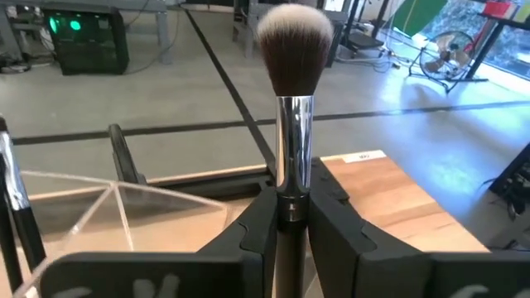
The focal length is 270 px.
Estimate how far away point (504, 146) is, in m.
2.252
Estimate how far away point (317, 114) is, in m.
2.220
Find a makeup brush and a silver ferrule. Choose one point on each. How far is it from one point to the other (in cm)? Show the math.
Makeup brush: at (295, 28), depth ≈ 8.1 cm
Silver ferrule: at (293, 106), depth ≈ 8.9 cm
Difference across the image ≈ 2.2 cm
Depth difference = 8.9 - 8.1 = 0.8 cm
Total distance = √(difference across the image² + depth difference²) = √(2.2² + 0.8²) = 2.3 cm
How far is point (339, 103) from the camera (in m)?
2.454
